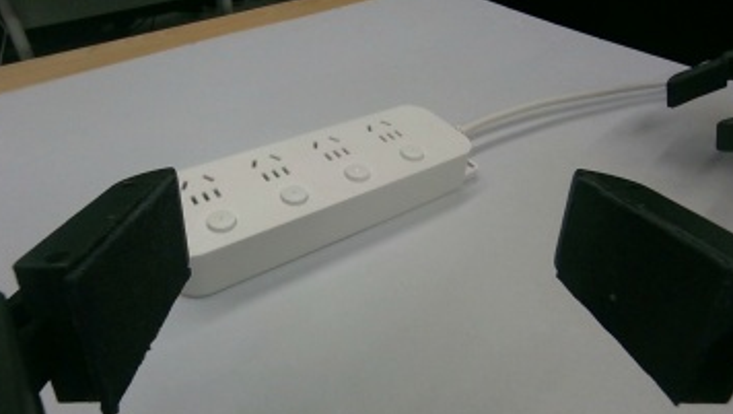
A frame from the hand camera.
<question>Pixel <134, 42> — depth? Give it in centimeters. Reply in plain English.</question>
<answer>Looking through the camera, pixel <134, 42> is about 47.7 cm away.</answer>
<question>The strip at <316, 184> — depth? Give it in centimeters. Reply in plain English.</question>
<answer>Looking through the camera, the strip at <316, 184> is about 25.3 cm away.</answer>
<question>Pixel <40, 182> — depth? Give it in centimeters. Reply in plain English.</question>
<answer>Looking through the camera, pixel <40, 182> is about 28.0 cm away.</answer>
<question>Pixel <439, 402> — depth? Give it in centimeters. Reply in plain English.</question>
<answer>Looking through the camera, pixel <439, 402> is about 19.9 cm away.</answer>
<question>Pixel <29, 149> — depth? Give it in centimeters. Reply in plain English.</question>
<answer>Looking through the camera, pixel <29, 149> is about 30.4 cm away.</answer>
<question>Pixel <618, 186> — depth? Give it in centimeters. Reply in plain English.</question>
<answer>Looking through the camera, pixel <618, 186> is about 8.9 cm away.</answer>
